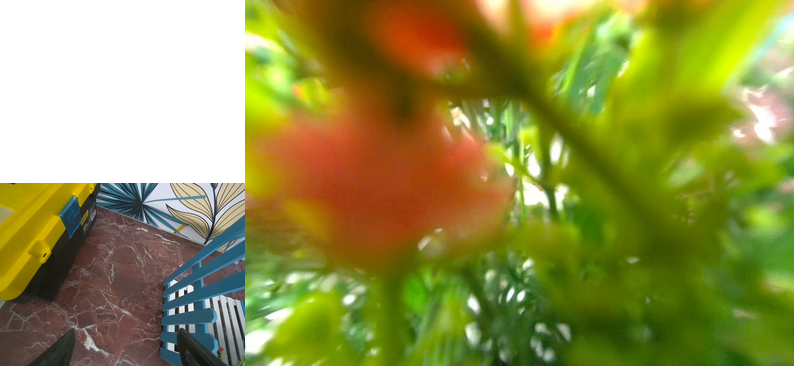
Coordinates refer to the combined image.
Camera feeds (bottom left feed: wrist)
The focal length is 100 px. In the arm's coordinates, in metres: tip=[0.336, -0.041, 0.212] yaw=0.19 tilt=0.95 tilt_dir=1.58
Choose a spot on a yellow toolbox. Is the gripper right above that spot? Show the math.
Yellow toolbox: pixel (19, 238)
Spot straight below the gripper: (107, 330)
Offset right in the image ≈ -0.140 m
Offset up in the image ≈ 0.106 m
Image right, in the arm's axes = (cos(yaw), sin(yaw)) = (cos(0.19), sin(0.19)) = (0.982, 0.189)
Image up, in the arm's axes = (-sin(yaw), cos(yaw)) = (-0.189, 0.982)
Move = offset right · image right + offset up · image up = -0.140 · (0.982, 0.189) + 0.106 · (-0.189, 0.982) = (-0.158, 0.078) m
New position = tip + move = (0.336, -0.041) + (-0.158, 0.078) = (0.178, 0.037) m
Length of the move = √((-0.158)² + 0.078²) = 0.176 m
Lined up (within 0.02 m)? 0.176 ≥ 0.02, so no
